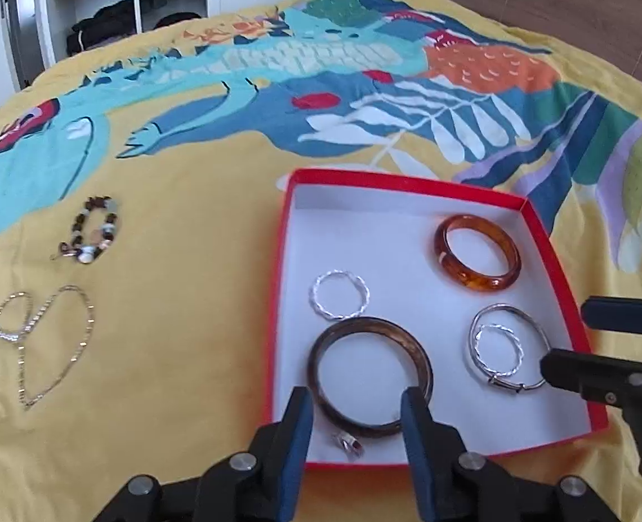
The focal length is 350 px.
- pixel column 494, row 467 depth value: 6 cm
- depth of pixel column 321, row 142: 35 cm
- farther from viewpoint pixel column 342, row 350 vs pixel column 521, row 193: pixel column 521, row 193
